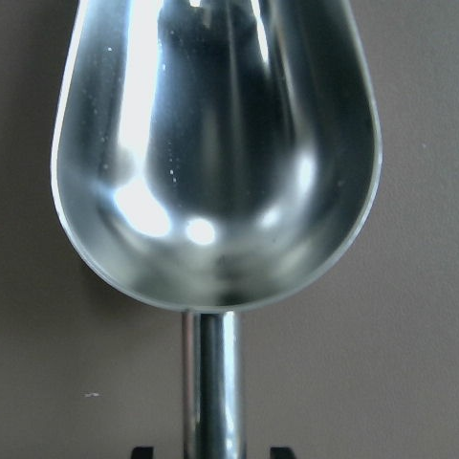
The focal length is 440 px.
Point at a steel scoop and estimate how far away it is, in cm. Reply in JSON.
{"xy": [215, 143], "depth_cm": 14.3}
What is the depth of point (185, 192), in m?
0.14
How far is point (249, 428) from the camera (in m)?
0.17
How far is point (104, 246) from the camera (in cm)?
12.9
